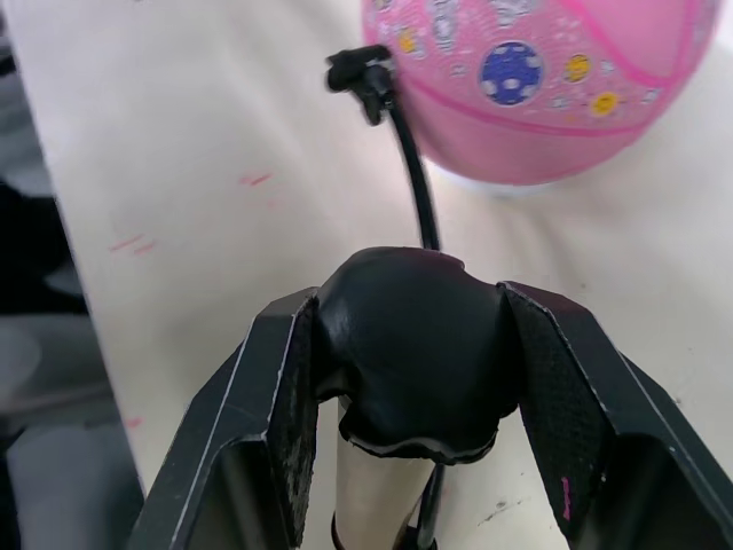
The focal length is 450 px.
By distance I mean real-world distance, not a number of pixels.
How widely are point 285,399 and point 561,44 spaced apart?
204 millimetres

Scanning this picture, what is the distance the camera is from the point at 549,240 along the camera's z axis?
0.945 feet

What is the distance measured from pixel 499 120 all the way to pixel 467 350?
17.6 cm

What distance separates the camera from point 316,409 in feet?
0.282

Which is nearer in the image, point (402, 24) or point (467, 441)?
point (467, 441)

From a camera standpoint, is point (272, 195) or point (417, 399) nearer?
point (417, 399)

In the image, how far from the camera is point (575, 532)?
2.57 inches

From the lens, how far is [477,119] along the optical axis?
22.5cm

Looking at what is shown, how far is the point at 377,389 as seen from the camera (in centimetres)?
7.5

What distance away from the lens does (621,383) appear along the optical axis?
0.061 meters

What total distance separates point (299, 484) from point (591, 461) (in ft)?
0.141

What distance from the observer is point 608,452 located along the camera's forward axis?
5.8 centimetres

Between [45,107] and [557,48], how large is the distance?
42.3 centimetres

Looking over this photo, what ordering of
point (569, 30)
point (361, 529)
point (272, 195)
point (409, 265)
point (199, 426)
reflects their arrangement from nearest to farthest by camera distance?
point (199, 426)
point (409, 265)
point (361, 529)
point (569, 30)
point (272, 195)

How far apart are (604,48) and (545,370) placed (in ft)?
0.617

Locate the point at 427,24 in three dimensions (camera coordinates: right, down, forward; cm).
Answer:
(2.9, -11.9, 21.3)

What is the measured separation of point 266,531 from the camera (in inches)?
2.49

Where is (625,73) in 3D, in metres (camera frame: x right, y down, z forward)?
(0.122, -0.094, 0.208)

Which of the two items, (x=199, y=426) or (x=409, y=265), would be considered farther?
(x=409, y=265)

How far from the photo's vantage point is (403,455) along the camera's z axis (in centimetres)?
7.8

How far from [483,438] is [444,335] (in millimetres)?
19

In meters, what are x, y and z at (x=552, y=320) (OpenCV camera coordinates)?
(0.030, 0.008, 0.072)

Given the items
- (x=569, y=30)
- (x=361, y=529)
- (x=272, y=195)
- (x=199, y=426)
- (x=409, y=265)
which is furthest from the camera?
(x=272, y=195)
